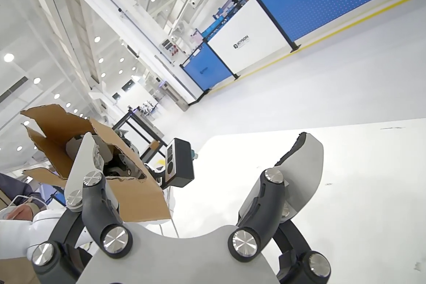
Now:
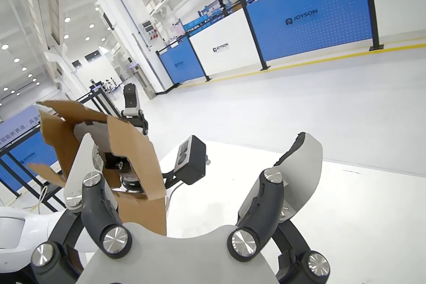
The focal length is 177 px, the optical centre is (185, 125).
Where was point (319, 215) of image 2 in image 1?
[360, 188]
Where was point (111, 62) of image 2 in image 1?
[145, 86]
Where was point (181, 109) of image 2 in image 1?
[214, 114]
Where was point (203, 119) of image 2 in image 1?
[238, 118]
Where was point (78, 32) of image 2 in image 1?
[112, 68]
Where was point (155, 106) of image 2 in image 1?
[189, 117]
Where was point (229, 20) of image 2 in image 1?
[243, 12]
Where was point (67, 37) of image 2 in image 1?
[104, 75]
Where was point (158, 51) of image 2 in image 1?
[181, 64]
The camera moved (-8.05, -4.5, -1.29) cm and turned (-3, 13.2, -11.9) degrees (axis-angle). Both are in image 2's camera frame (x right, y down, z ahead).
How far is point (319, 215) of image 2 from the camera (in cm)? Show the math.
In image 1: (360, 188)
Lens distortion: too large to triangulate
Estimated depth ≈ 33.6 cm
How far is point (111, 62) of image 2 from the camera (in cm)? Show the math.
In image 1: (145, 86)
Lens distortion: small
Corrected for the turn = (145, 86) rotated by (3, -13.2, 11.9) degrees = (109, 60)
Shift in x = 109 - 111 = -2 px, too small to triangulate
Estimated depth ≈ 605.7 cm
